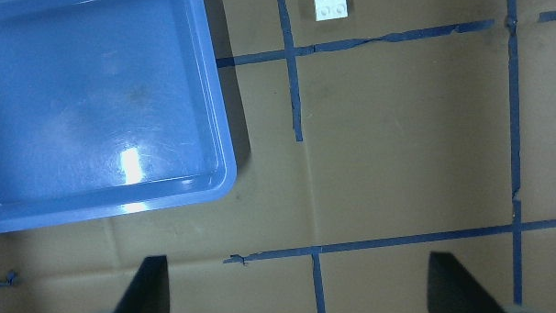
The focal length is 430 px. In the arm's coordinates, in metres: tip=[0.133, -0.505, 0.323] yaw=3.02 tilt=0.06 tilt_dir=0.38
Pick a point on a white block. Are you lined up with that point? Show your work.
White block: pixel (330, 5)
Where the gripper would land: (289, 120)
Offset right in the image ≈ 0.043 m
Offset up in the image ≈ 0.122 m
Image right, in the arm's axes = (cos(yaw), sin(yaw)) = (cos(3.02), sin(3.02)) = (-0.993, 0.121)
Image up, in the arm's axes = (-sin(yaw), cos(yaw)) = (-0.121, -0.993)
Move = offset right × image right + offset up × image up = 0.043 × (-0.993, 0.121) + 0.122 × (-0.121, -0.993) = (-0.057, -0.116) m
Target = tip + move = (0.133, -0.505) + (-0.057, -0.116) = (0.076, -0.621) m
Length of the move = √((-0.057)² + (-0.116)²) = 0.129 m
Lined up (within 0.02 m)? 0.129 ≥ 0.02, so no
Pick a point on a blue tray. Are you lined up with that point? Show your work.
Blue tray: pixel (98, 120)
Where the gripper would land: (289, 120)
Offset right in the image ≈ -0.221 m
Offset up in the image ≈ 0.003 m
Image right, in the arm's axes = (cos(yaw), sin(yaw)) = (cos(3.02), sin(3.02)) = (-0.993, 0.121)
Image up, in the arm's axes = (-sin(yaw), cos(yaw)) = (-0.121, -0.993)
Move = offset right × image right + offset up × image up = -0.221 × (-0.993, 0.121) + 0.003 × (-0.121, -0.993) = (0.219, -0.030) m
Target = tip + move = (0.133, -0.505) + (0.219, -0.030) = (0.352, -0.535) m
Length of the move = √(0.219² + (-0.030)²) = 0.221 m
Lined up (within 0.02 m)? 0.221 ≥ 0.02, so no
